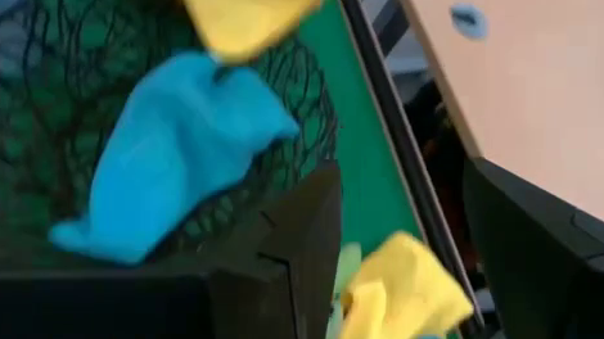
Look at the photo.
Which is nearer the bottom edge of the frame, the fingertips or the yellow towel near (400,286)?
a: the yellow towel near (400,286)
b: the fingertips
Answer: a
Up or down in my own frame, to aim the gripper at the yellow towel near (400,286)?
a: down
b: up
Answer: a
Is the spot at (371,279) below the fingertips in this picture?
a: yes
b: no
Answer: a
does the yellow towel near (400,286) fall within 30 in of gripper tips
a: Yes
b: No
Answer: a
